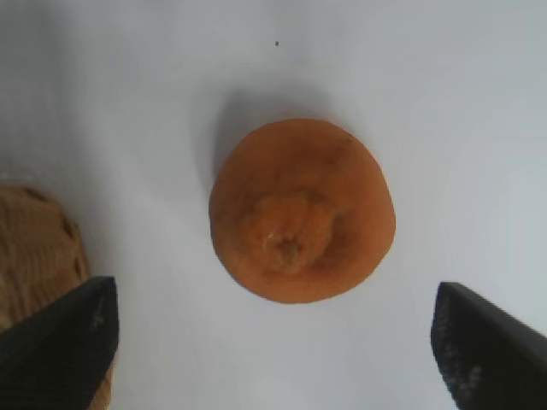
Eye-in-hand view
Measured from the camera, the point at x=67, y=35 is 225 mm away.
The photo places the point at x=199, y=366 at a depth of 258 mm.
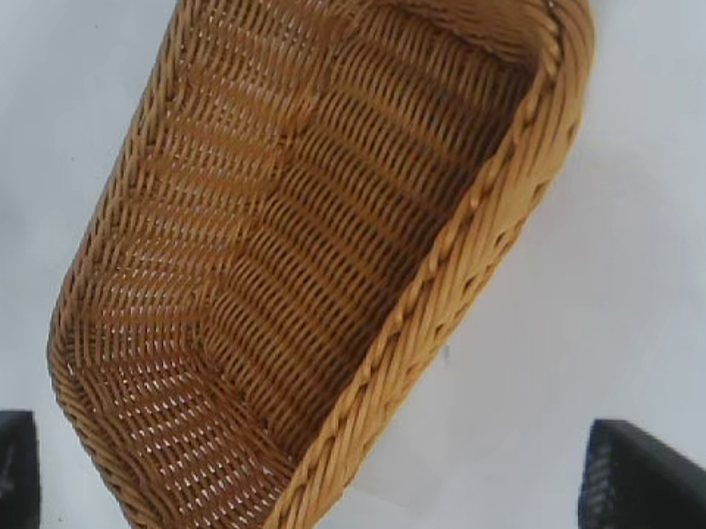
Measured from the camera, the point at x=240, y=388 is 392 mm away.
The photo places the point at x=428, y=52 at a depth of 332 mm.
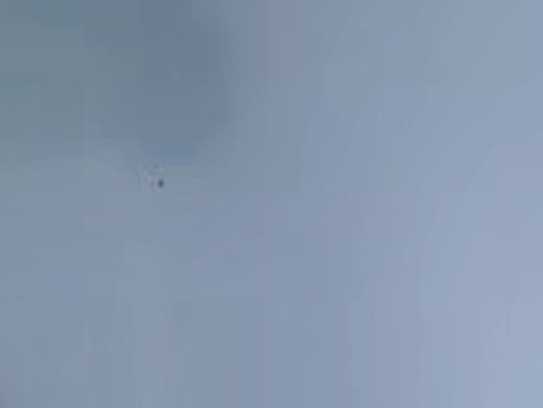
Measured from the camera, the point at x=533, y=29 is 292 mm away.
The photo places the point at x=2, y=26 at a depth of 290 mm.
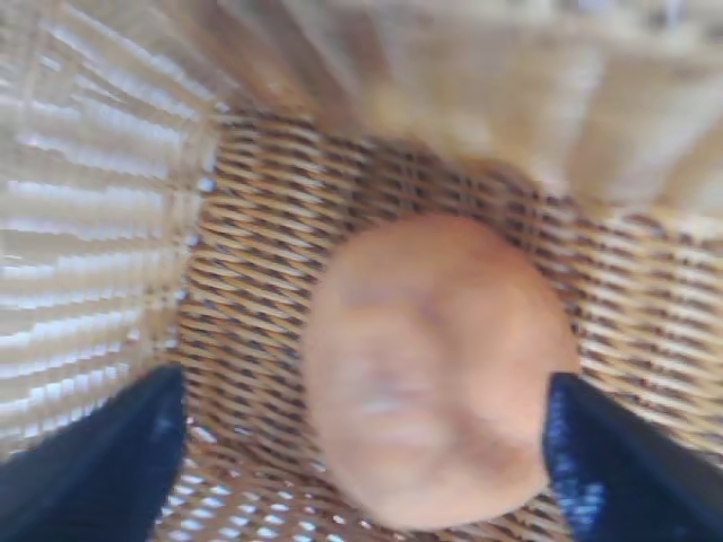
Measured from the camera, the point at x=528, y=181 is 173 mm away.
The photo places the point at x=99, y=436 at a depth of 89 mm.
